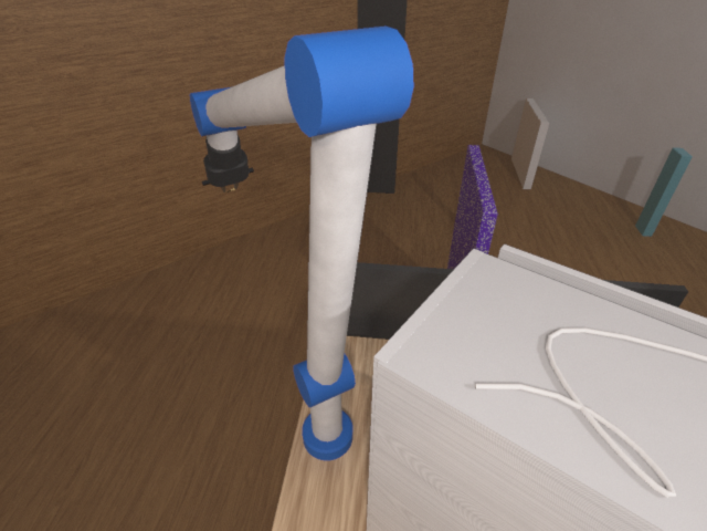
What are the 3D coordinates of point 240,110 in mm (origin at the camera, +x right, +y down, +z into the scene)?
(-148, -203, 565)

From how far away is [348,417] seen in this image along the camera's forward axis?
0.849 m

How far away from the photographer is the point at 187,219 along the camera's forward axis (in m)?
2.741

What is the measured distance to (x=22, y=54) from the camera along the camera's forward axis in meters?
1.874

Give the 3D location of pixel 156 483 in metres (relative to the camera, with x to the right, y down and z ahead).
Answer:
(-0.778, 0.861, 1.708)

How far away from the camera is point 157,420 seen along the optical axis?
1.925 meters

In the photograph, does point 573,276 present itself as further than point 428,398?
Yes

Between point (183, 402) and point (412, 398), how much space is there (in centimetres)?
185.9

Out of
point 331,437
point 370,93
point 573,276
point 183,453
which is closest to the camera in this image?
point 370,93

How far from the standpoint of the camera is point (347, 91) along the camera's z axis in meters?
0.324

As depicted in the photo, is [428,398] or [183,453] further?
[183,453]

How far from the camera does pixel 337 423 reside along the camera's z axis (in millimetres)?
787

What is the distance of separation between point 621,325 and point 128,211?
2594mm

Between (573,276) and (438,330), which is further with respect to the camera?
(573,276)

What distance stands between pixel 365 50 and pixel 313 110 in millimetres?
58

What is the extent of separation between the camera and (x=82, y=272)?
249.3 cm

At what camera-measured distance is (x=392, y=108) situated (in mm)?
355

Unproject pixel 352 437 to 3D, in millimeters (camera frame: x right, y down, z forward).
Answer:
(-1, 336, 846)

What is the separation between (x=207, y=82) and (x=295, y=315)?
138.9 cm

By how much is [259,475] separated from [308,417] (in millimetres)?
1079

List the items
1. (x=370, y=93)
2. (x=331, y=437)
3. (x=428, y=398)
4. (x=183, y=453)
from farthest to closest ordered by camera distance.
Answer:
(x=183, y=453), (x=331, y=437), (x=428, y=398), (x=370, y=93)

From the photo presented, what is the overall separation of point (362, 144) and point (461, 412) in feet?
0.824

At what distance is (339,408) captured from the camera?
771 mm
